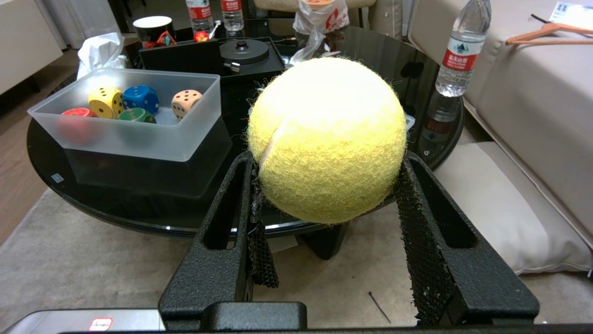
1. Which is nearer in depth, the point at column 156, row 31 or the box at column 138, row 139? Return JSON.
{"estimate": "box at column 138, row 139"}
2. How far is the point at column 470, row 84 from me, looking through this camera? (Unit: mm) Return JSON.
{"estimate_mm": 1086}
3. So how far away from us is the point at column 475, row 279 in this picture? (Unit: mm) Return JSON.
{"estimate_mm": 65}
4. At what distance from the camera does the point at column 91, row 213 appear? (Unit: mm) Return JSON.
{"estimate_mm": 418}
